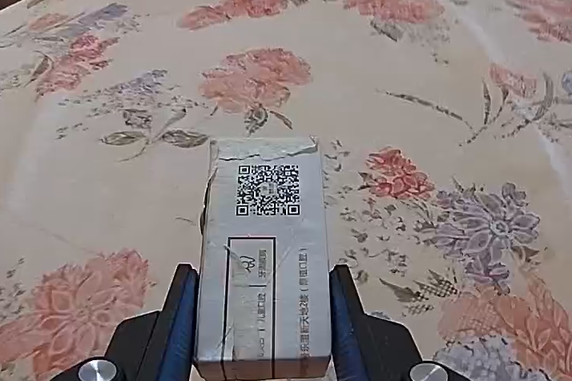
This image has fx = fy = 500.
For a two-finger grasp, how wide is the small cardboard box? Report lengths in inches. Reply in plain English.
To fit around the small cardboard box, the fingers should spread 1.2 in.
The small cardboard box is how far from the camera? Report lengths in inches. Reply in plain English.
The distance from the camera to the small cardboard box is 4.2 in.
